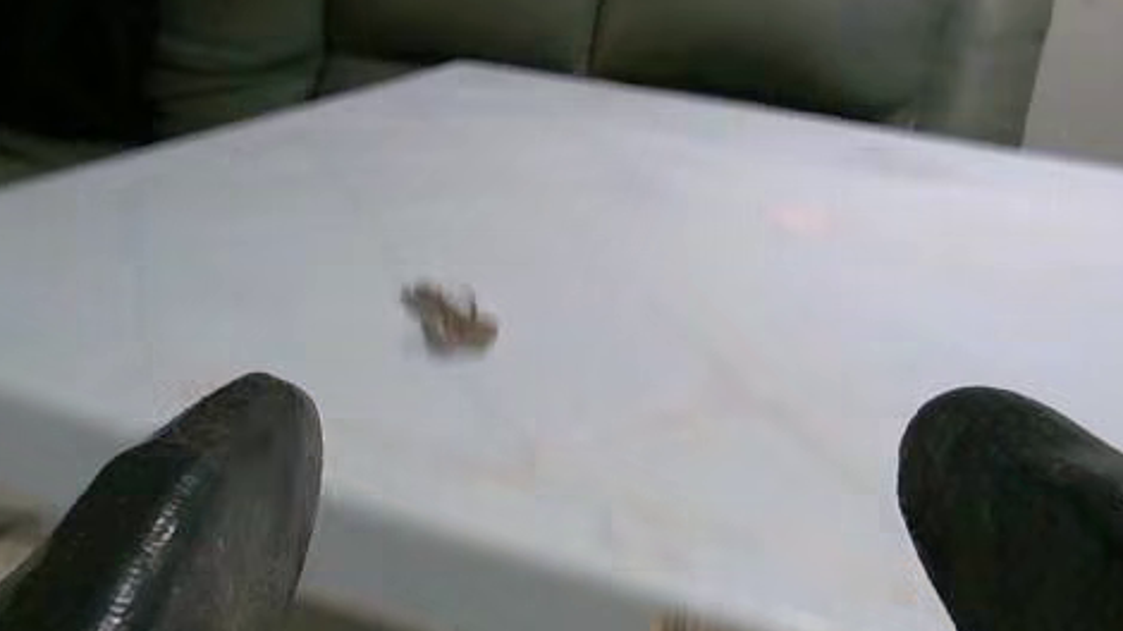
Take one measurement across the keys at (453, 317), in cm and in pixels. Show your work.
Real span ≈ 3.3 cm
Endpoints: (414, 317), (495, 317)
Span in pixels = 495 − 414 = 81 px
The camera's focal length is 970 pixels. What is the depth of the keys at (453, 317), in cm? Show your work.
Distance = focal length × real span ÷ span in pixels = 970 × 3.3 ÷ 81 = 39.5 cm
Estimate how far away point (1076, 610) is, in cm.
7.2
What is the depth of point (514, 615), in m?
0.275
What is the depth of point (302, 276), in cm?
42.3
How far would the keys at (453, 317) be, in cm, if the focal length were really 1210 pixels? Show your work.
Distance = focal length × real span ÷ span in pixels = 1210 × 3.3 ÷ 81 = 49.3 cm
